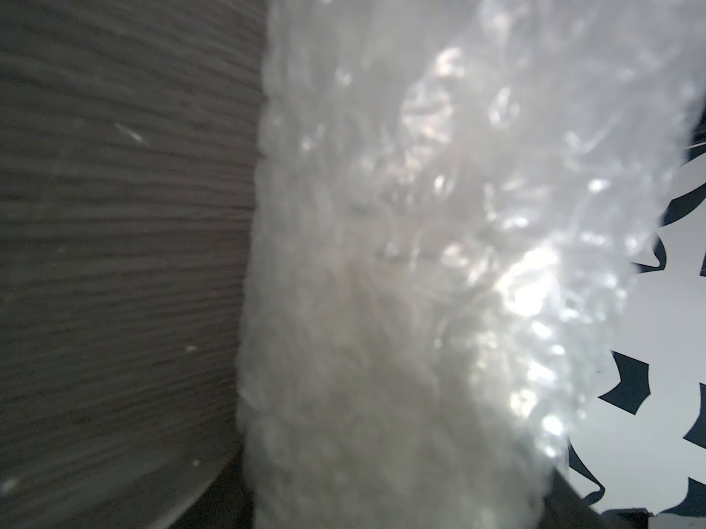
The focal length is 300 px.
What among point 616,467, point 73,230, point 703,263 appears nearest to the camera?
point 73,230

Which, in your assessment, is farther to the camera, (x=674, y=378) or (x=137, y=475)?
(x=674, y=378)

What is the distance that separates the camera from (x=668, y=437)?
469 mm

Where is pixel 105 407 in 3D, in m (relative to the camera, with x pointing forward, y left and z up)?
(0.068, 0.052, -0.028)

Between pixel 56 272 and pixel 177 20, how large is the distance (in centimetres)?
4.9

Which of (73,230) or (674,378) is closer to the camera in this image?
(73,230)

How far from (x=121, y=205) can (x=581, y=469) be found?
2.677 ft

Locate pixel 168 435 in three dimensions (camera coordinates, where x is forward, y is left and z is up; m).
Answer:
(0.079, 0.045, -0.040)

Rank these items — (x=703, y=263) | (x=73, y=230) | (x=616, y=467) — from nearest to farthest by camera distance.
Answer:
1. (x=73, y=230)
2. (x=703, y=263)
3. (x=616, y=467)

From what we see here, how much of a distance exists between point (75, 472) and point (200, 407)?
0.078ft

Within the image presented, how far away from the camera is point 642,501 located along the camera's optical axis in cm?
49.5

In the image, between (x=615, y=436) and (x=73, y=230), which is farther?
(x=615, y=436)

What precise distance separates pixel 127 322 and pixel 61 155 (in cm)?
3.1

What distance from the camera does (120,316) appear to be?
6.5 centimetres

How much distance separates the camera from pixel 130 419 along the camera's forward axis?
7.2 cm

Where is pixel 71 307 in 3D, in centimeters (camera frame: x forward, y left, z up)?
(6.0, 5.2, -0.7)

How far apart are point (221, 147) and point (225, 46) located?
0.063 ft

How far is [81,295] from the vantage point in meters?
0.06

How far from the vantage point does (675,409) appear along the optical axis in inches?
18.25

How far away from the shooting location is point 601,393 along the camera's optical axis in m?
0.54

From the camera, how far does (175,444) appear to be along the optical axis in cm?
8.1

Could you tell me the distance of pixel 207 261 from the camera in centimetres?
7.3

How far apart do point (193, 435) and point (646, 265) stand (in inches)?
28.10
